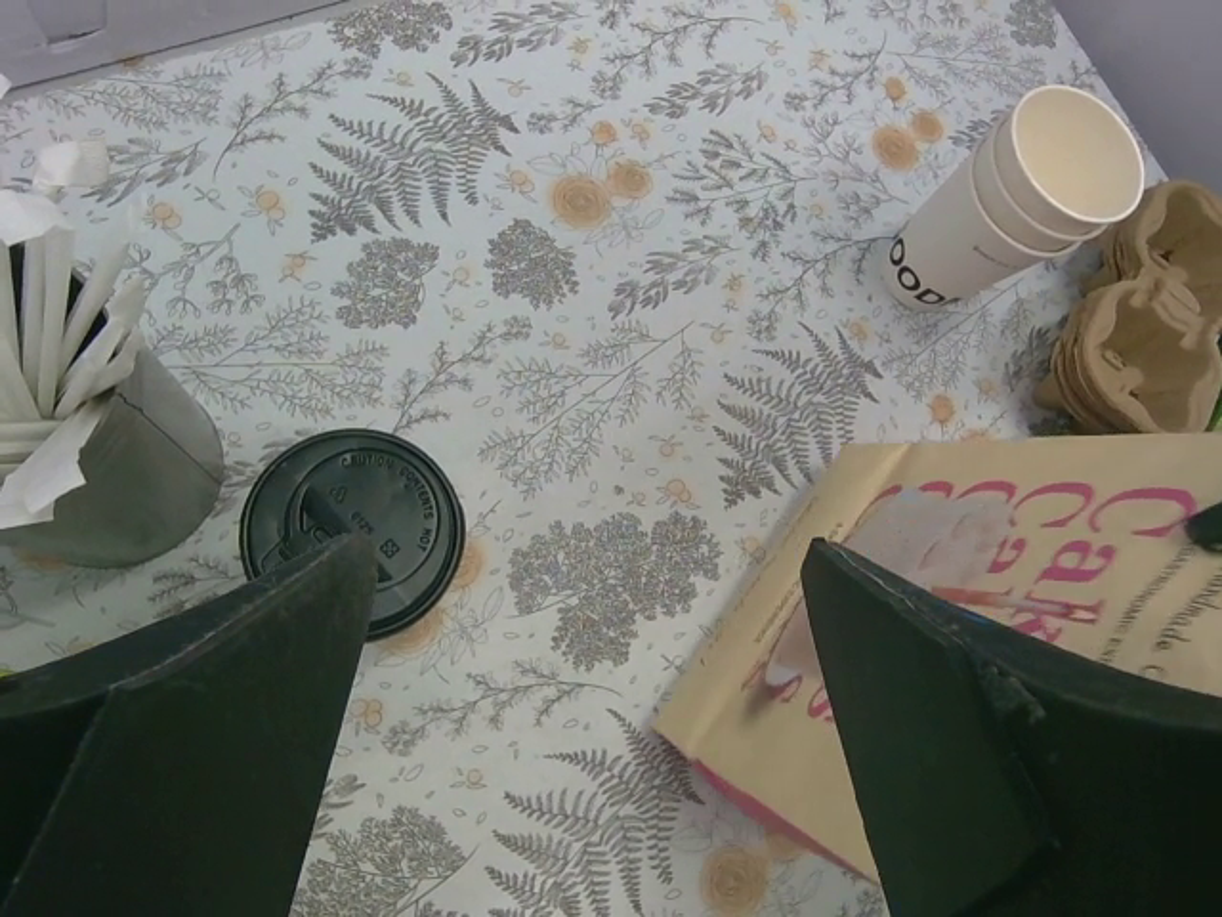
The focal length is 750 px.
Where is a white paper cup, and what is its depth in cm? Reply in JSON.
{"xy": [1072, 167], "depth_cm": 42.1}
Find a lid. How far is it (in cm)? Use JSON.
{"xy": [367, 482], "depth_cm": 31.0}
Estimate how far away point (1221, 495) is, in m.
0.24
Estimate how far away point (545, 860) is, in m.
0.40
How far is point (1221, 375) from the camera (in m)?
0.51
